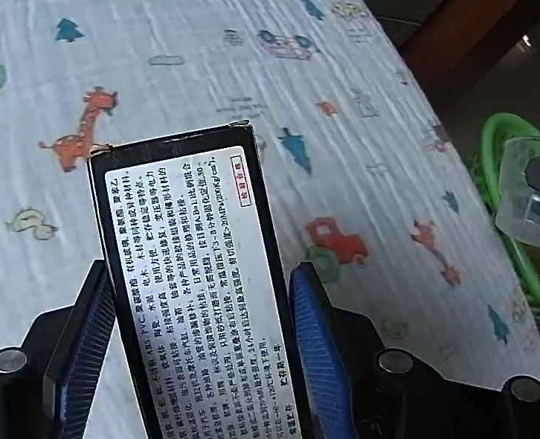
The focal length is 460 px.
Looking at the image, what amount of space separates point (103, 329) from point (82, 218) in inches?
3.86

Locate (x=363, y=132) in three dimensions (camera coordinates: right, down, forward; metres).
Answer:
(0.065, -0.058, 0.310)

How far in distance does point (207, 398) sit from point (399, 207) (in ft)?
0.713

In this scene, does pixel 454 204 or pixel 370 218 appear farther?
pixel 454 204

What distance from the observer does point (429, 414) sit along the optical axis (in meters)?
0.070

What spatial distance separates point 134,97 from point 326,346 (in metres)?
0.183

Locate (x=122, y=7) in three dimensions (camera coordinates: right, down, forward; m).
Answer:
(-0.090, -0.130, 0.252)

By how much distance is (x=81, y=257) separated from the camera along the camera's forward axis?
0.181m

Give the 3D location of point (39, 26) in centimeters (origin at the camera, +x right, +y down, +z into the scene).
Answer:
(-12.7, -10.6, 21.6)

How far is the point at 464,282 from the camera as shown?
0.297 metres

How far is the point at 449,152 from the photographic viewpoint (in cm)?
35.8

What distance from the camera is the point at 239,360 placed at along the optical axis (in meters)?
0.113

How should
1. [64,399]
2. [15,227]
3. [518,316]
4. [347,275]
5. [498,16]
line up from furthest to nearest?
1. [498,16]
2. [518,316]
3. [347,275]
4. [15,227]
5. [64,399]

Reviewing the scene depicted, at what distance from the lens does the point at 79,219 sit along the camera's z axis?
18.7cm

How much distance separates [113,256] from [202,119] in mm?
152

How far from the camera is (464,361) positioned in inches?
10.47

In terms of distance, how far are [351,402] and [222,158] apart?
0.071m

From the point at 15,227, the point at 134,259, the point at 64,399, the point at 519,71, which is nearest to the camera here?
the point at 64,399

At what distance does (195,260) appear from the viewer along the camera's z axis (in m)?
0.114

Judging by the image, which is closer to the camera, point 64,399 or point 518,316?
point 64,399

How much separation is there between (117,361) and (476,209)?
0.947 feet

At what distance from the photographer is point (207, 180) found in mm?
118
